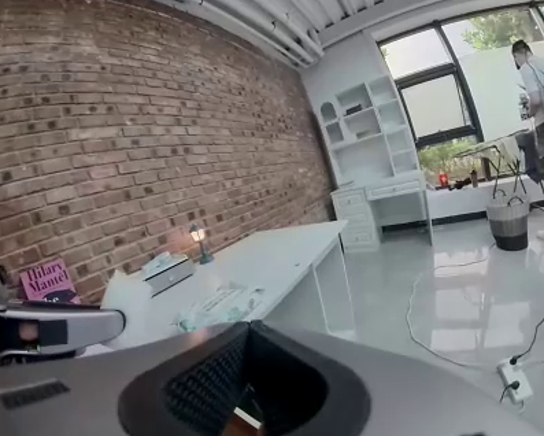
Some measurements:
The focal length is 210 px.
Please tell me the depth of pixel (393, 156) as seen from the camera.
227.3 centimeters
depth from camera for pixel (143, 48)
85.2 centimeters
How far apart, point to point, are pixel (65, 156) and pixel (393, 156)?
285.7 centimeters
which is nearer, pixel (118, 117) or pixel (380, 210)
Pixel (118, 117)
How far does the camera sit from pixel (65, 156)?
55.1 centimeters
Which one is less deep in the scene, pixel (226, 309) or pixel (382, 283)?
Pixel (226, 309)
